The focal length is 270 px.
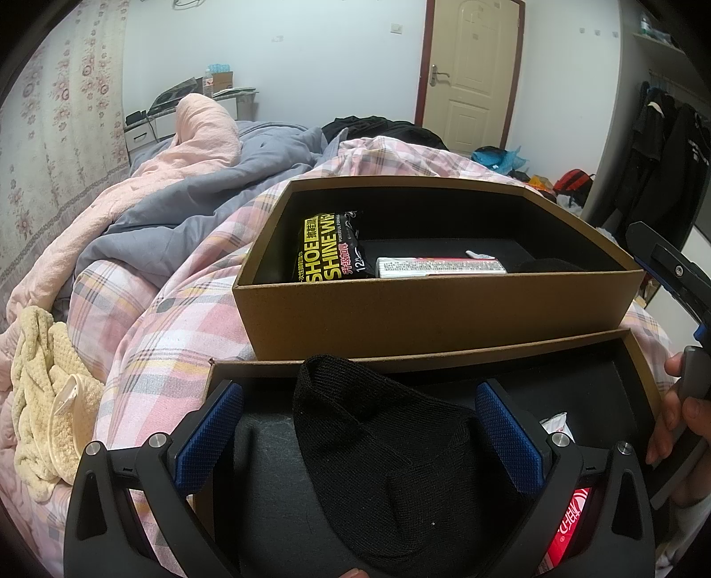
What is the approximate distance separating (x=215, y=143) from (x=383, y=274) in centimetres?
37.4

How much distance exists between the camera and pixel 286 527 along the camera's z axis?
0.080 m

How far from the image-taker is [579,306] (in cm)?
12.6

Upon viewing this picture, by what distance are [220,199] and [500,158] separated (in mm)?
1967

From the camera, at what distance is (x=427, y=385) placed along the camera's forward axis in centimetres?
13.8

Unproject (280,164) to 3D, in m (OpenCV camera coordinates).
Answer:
(-0.121, -0.209, 0.373)

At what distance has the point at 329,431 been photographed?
0.109 m

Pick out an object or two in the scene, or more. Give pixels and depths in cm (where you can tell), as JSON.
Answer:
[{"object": "small white packet", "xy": [553, 423], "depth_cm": 11.5}, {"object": "shallow box lid", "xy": [489, 351], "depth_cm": 12.0}, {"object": "cream knitted cloth", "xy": [49, 400]}, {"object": "black sock", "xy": [391, 463], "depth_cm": 10.3}, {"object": "shoe-shine wipes pack", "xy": [327, 249], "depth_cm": 21.8}, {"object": "grey duvet", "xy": [178, 200], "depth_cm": 25.4}]

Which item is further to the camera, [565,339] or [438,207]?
[438,207]

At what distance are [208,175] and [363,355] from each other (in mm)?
309

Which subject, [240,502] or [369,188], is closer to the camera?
[240,502]

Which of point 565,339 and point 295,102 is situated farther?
point 295,102

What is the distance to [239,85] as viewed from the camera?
1211mm

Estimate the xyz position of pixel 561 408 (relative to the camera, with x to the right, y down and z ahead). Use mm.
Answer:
(127, 68, 126)

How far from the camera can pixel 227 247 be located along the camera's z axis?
0.812 feet

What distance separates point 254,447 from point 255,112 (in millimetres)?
1918

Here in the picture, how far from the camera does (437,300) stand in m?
0.111

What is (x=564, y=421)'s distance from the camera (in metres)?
0.115
